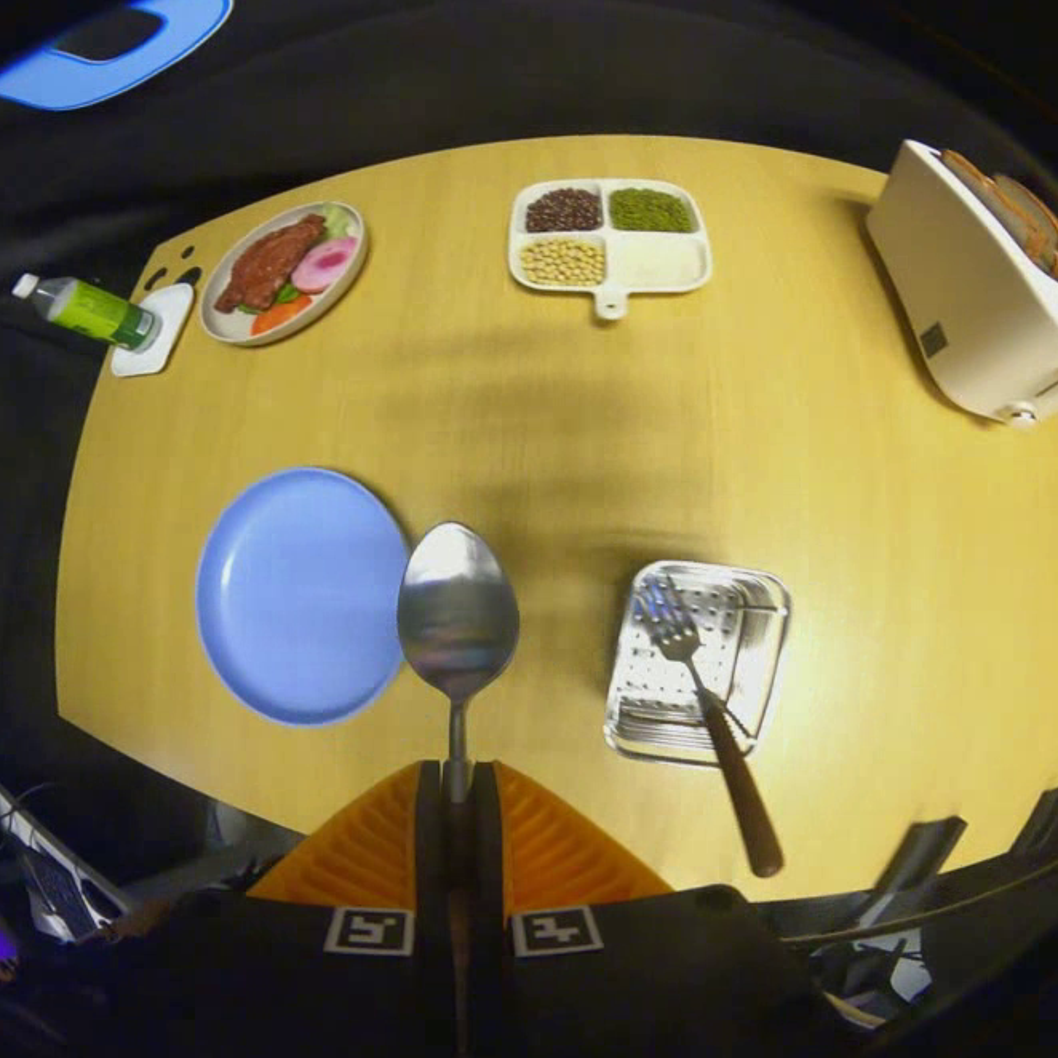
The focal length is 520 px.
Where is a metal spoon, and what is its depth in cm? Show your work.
Pixel: (454, 612)
Edges: (418, 673), (514, 644)
Apparent span = √((514 − 418)² + (673 − 644)²) = 100 px
Actual span ≈ 2.9 cm
Depth = focal length × actual span / apparent span = 520 × 2.9 / 100 = 15.1 cm
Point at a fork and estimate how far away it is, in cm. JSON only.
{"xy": [759, 844], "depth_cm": 11.8}
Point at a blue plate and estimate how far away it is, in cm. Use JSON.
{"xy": [304, 552], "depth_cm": 37.9}
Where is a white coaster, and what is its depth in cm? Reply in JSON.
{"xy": [170, 301], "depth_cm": 49.2}
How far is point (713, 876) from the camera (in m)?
0.26
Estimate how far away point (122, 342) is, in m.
0.47
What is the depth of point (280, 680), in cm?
37.7
